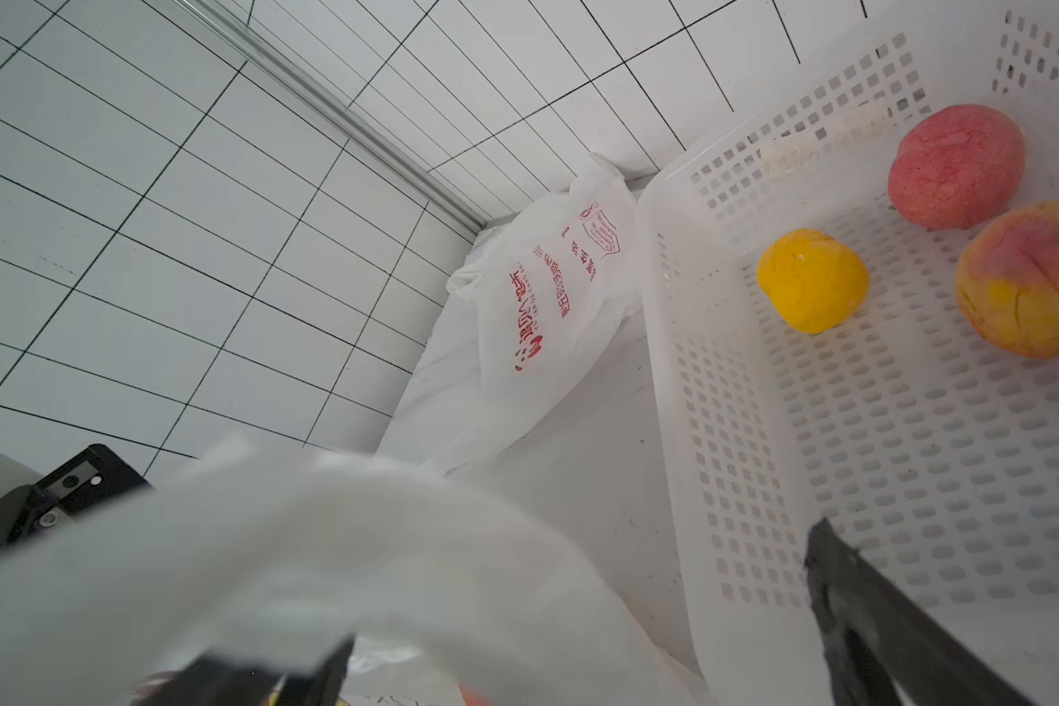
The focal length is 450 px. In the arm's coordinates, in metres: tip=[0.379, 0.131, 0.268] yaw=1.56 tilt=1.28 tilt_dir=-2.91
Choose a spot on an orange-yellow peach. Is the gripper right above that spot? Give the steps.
Orange-yellow peach: pixel (1051, 277)
Where the gripper would land: (866, 670)
Error right in the picture ≈ 0.146 m
Error up in the picture ≈ 0.127 m
Picture right, in the arm's axes = (cos(yaw), sin(yaw)) = (cos(1.56), sin(1.56)) = (0.011, 1.000)
Picture up, in the arm's axes = (-sin(yaw), cos(yaw)) = (-1.000, 0.011)
Move = error right × picture right + error up × picture up = 0.146 × (0.011, 1.000) + 0.127 × (-1.000, 0.011) = (-0.125, 0.147) m
Target = tip + move = (0.379, 0.131) + (-0.125, 0.147) = (0.254, 0.278) m
Distance to move = √((-0.125)² + 0.147²) = 0.193 m
Lined up (within 0.02 m)? 0.193 ≥ 0.02, so no
